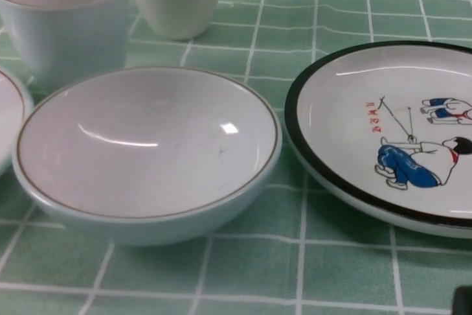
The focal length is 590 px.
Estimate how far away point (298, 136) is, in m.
0.34
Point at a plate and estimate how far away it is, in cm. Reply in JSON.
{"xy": [442, 137], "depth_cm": 38.1}
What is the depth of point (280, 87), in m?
0.42
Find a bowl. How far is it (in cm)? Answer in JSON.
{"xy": [146, 157], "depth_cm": 34.5}
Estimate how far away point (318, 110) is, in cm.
38.5
